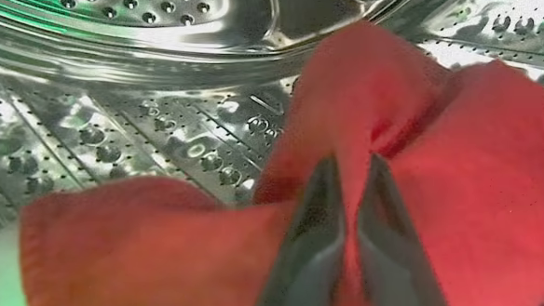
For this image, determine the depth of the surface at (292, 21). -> About 37.3 cm.
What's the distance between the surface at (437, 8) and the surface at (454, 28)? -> About 2.7 cm.
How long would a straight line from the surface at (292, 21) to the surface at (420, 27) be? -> About 10.4 cm.
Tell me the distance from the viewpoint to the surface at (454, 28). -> About 33.6 cm.
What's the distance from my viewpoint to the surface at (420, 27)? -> About 35.8 cm.
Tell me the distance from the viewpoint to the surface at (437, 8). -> About 35.2 cm.
